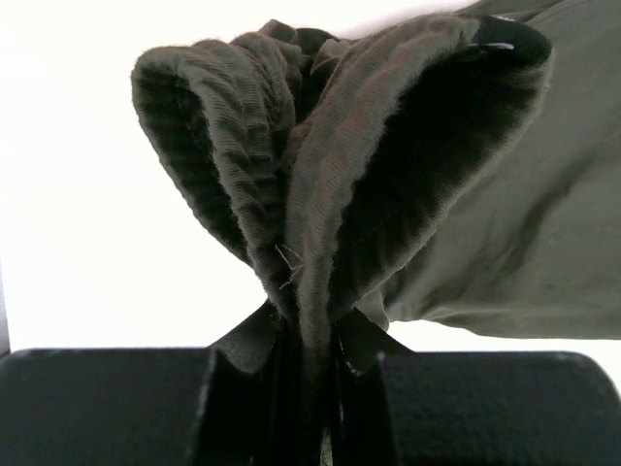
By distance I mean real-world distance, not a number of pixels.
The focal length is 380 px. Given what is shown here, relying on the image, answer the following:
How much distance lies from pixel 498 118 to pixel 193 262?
292 mm

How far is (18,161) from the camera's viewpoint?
0.349 meters

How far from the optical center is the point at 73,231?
1.161 ft

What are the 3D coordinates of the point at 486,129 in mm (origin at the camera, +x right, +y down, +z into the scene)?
(48, -28, 106)

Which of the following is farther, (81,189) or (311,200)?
(81,189)

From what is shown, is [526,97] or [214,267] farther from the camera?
[214,267]

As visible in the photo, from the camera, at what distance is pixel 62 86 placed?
32.4 cm

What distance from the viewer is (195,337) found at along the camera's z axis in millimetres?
356

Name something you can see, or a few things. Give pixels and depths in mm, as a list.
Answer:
- olive shorts (427, 194): 113 mm

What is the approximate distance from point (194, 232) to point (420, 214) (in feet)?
0.855

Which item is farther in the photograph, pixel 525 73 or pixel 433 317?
pixel 433 317

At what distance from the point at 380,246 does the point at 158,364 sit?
8.6 cm

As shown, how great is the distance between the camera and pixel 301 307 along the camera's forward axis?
0.087m

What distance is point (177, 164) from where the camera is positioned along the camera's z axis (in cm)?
11.0

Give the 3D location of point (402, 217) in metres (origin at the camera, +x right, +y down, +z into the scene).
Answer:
(0.027, -0.003, 0.115)

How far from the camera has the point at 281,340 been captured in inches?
3.42

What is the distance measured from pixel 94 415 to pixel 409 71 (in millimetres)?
77

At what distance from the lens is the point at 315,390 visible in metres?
0.088
